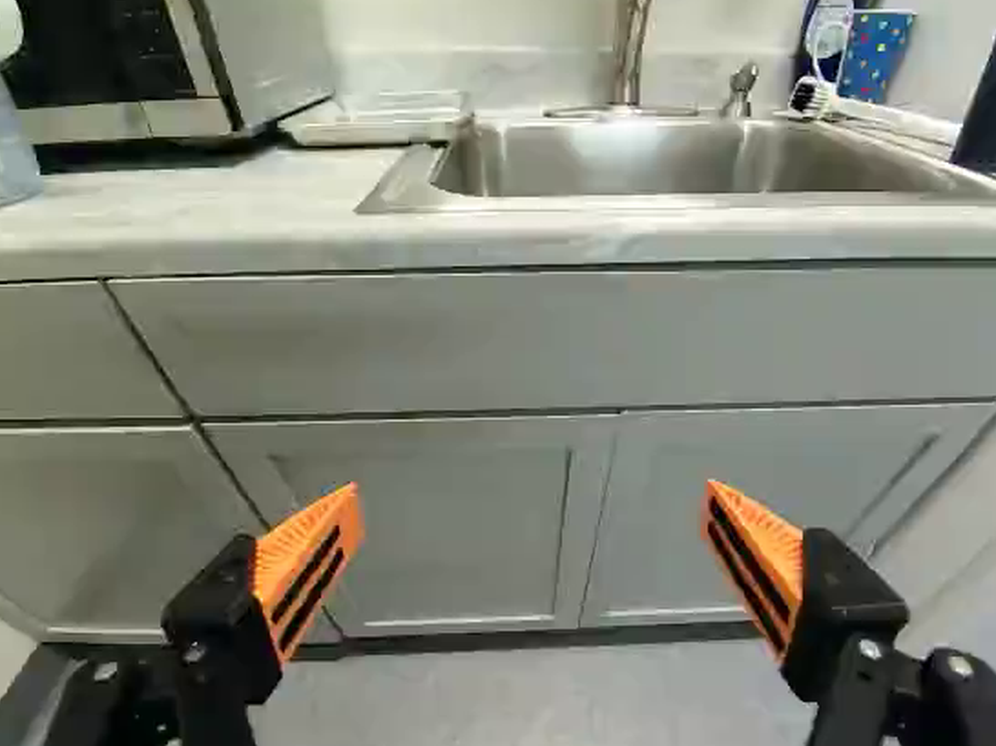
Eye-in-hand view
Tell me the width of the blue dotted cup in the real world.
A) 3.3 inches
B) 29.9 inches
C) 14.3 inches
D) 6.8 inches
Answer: A
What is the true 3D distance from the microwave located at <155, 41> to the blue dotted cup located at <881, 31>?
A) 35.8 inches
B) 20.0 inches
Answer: A
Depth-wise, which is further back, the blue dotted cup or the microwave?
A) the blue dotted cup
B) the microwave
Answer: A
